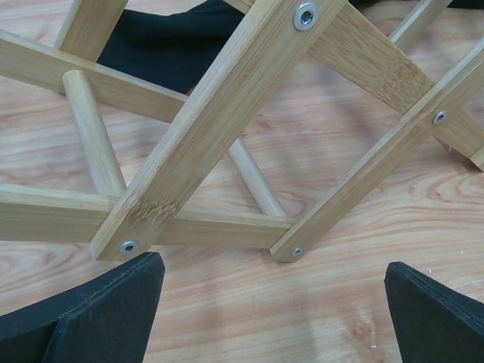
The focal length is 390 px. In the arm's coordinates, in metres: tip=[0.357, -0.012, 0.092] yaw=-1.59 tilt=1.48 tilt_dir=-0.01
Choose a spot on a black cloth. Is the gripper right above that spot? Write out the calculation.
Black cloth: at (162, 48)
Where the gripper would land: (282, 333)
Offset right in the image: about -0.106 m
Offset up in the image: about 0.237 m
Image right, in the arm's axes = (cos(yaw), sin(yaw)) = (cos(-1.59), sin(-1.59)) = (-0.019, -1.000)
Image up, in the arm's axes = (-sin(yaw), cos(yaw)) = (1.000, -0.019)
Move = offset right * image right + offset up * image up = -0.106 * (-0.019, -1.000) + 0.237 * (1.000, -0.019) = (0.239, 0.101) m
Goal = tip + move = (0.357, -0.012) + (0.239, 0.101) = (0.596, 0.089) m
Distance to move = sqrt(0.239^2 + 0.101^2) = 0.259 m
Lined up (within 0.02 m)? 0.259 >= 0.02, so no
